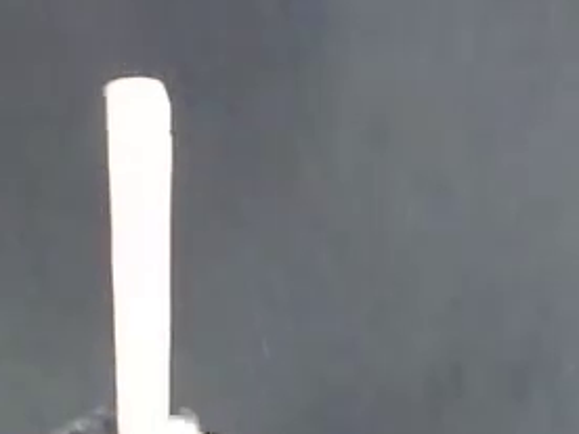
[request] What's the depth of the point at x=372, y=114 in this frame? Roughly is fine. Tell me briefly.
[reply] Depth: 23 centimetres.
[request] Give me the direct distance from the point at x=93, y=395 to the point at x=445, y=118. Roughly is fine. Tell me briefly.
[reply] Close to 11 centimetres.
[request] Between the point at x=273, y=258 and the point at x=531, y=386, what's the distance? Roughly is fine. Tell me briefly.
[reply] They're about 8 centimetres apart.
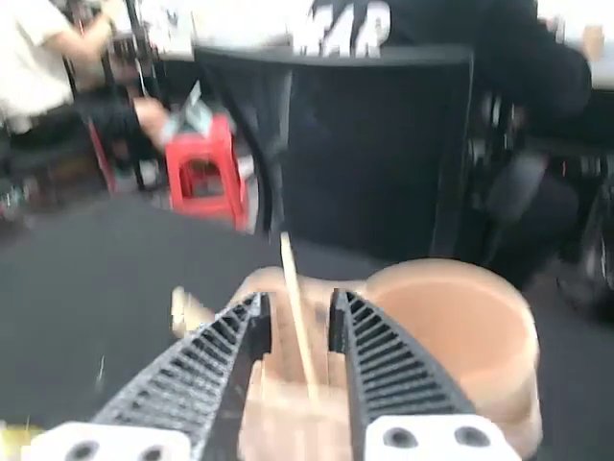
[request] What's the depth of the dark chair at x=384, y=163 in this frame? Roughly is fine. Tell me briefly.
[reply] Depth: 59 centimetres.
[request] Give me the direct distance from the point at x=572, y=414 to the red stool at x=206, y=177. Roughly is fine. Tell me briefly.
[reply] Close to 171 centimetres.
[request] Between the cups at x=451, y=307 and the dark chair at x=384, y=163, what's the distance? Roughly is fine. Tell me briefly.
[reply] They're about 38 centimetres apart.
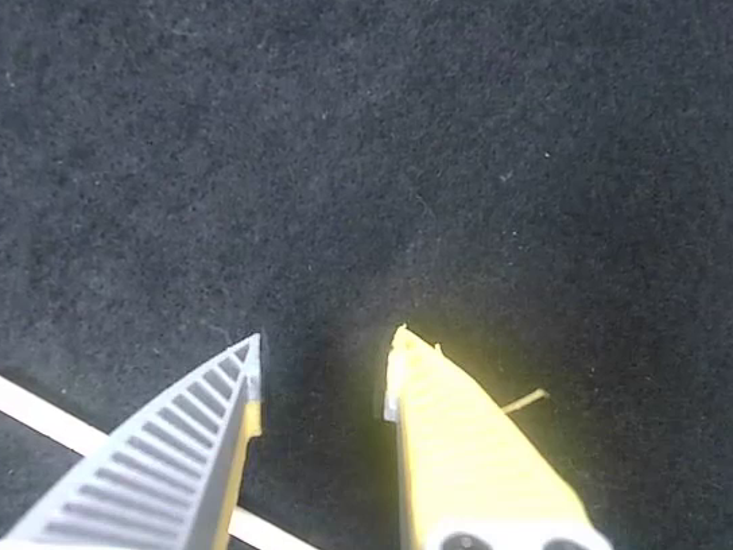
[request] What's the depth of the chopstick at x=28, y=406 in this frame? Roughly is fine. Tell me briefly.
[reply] Depth: 14 centimetres.
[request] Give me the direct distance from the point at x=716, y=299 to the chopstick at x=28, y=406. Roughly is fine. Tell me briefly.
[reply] Close to 18 centimetres.
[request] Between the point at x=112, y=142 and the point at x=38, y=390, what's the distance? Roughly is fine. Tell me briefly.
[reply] They're about 6 centimetres apart.
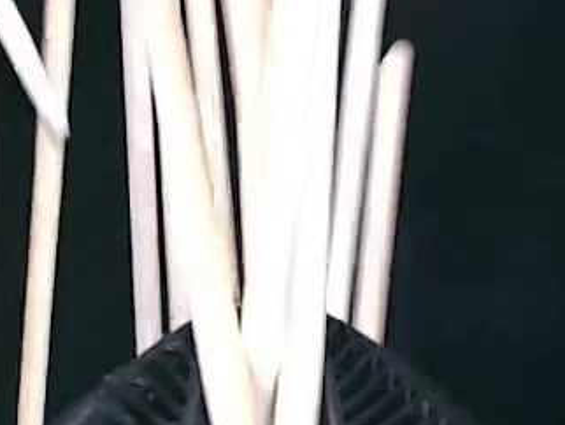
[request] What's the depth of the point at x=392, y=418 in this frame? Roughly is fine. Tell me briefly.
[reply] Depth: 11 centimetres.
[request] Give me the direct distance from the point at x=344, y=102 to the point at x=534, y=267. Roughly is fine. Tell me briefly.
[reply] Close to 6 centimetres.
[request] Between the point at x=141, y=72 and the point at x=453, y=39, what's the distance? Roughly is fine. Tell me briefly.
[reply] They're about 7 centimetres apart.
